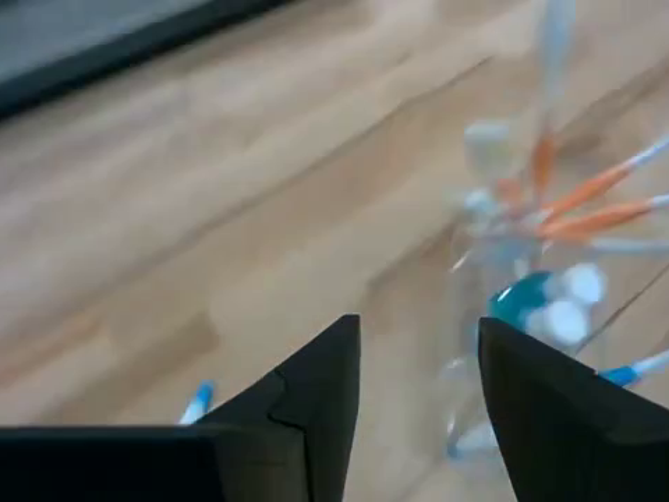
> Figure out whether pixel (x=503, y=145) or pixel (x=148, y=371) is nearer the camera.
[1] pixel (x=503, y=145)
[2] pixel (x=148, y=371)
2
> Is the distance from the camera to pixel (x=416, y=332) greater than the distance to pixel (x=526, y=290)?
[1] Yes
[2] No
1
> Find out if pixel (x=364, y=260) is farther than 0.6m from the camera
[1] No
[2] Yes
1
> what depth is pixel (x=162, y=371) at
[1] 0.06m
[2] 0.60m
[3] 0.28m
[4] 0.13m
3
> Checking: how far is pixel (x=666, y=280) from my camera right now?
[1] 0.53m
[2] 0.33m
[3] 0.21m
2
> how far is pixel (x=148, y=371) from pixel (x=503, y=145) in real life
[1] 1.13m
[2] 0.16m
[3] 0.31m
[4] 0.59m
3
